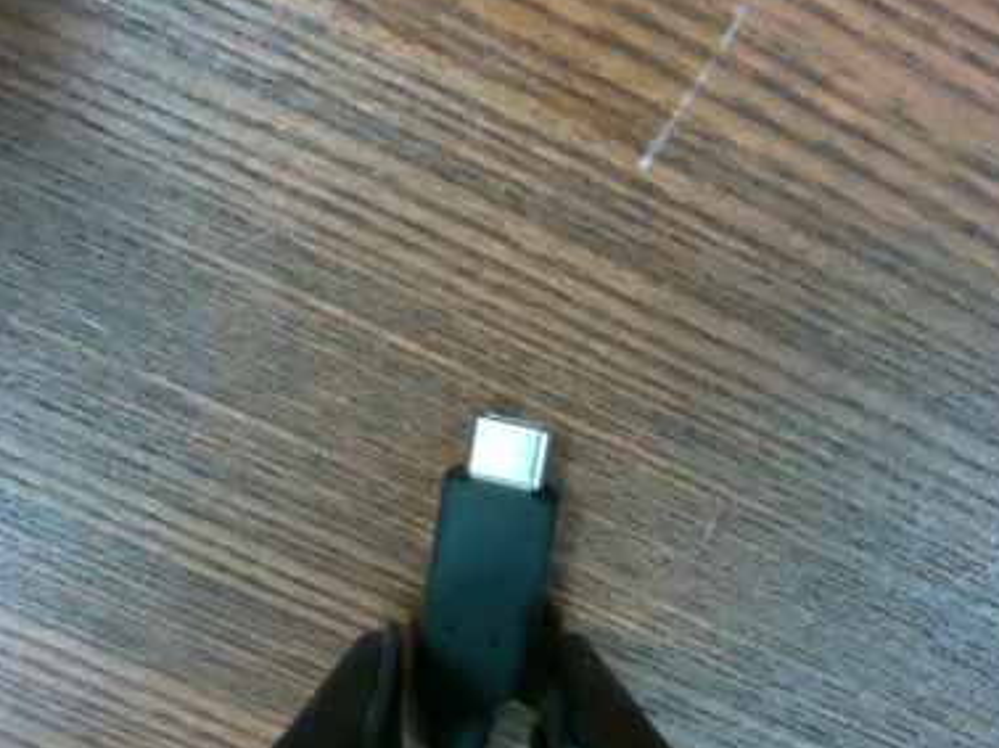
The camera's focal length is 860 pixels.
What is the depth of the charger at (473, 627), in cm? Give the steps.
Physical size ≈ 1.2 cm
Edges: (422, 618), (534, 638)
Apparent size = √((534 - 422)² + (638 - 618)²) = 114 px
Depth = focal length × physical size / apparent size = 860 × 1.2 / 114 = 9.1 cm
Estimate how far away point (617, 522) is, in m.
0.094
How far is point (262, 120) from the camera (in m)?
0.086
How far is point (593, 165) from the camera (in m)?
0.086
